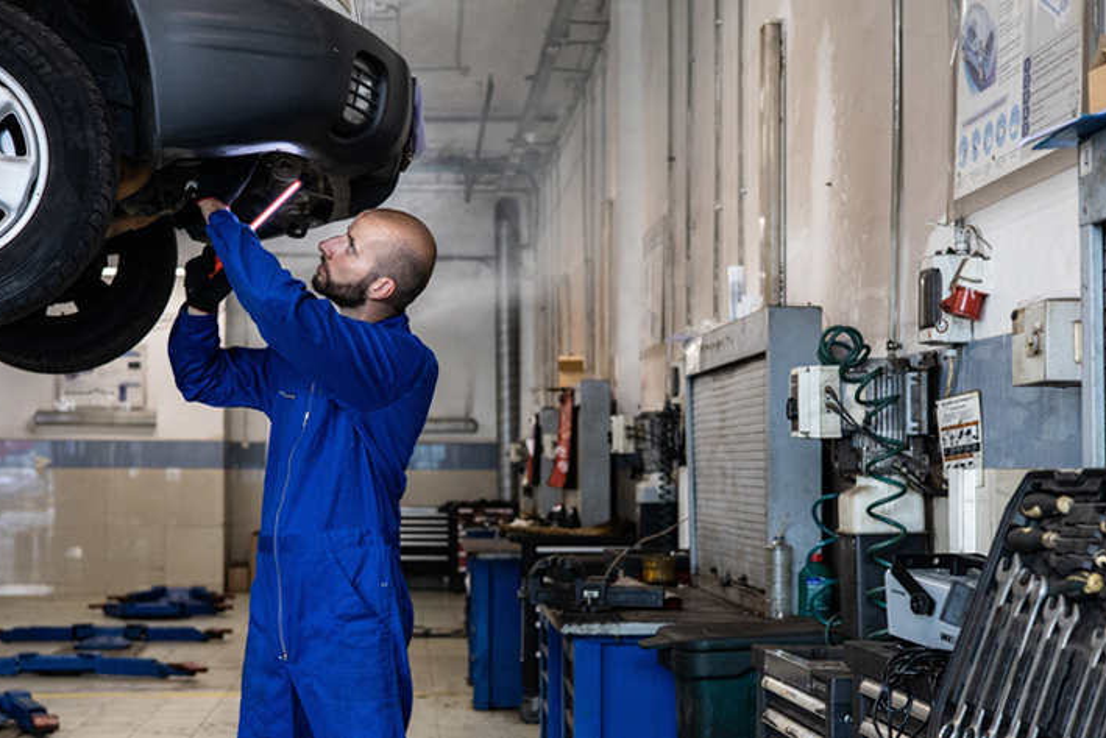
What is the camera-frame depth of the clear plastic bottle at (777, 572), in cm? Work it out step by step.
Opposite edges: (785, 516), (784, 617)
Real size across the view ≈ 26.7 cm
Size in the image = √((785 − 784)² + (617 − 516)²) = 101 px
Focal length ≈ 1130 px
Distance from the camera = focal length × real size ÷ size in the image = 1130 × 26.7 ÷ 101 = 298.7 cm
